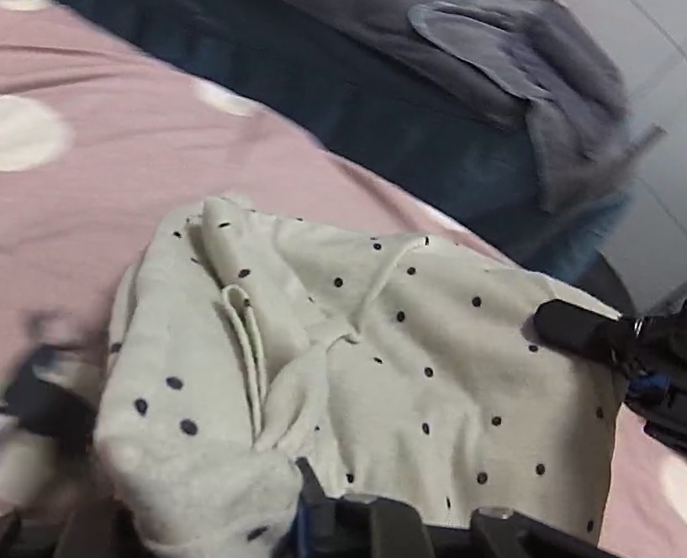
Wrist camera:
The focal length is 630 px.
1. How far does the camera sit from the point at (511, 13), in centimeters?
Around 81.9 centimeters.
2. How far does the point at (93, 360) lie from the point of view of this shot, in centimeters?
Around 23.0 centimeters.
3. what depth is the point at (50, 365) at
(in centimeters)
Around 21.7 centimeters.
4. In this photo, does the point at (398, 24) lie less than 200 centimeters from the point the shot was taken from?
Yes.
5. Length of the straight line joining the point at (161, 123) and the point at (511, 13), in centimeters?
Around 65.8 centimeters.
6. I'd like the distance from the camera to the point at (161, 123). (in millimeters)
Around 348 millimeters.
